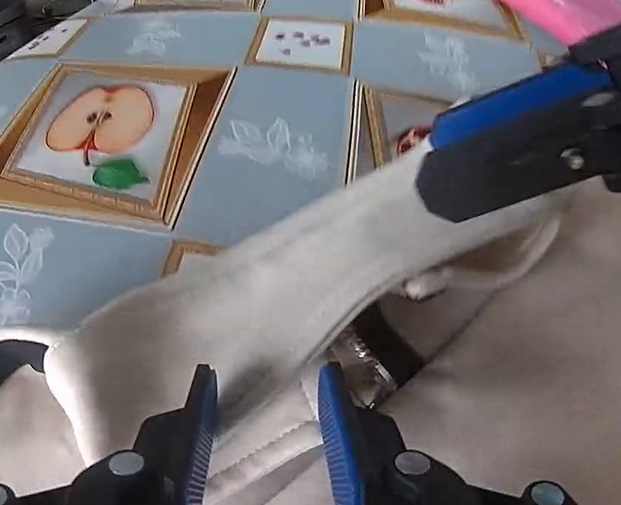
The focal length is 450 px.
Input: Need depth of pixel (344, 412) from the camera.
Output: ~0.097 m
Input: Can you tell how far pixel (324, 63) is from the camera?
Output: ~0.277 m
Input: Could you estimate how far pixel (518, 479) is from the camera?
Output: ~0.130 m
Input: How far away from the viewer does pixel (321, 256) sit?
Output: ~0.153 m
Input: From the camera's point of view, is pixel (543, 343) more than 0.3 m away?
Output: Nope
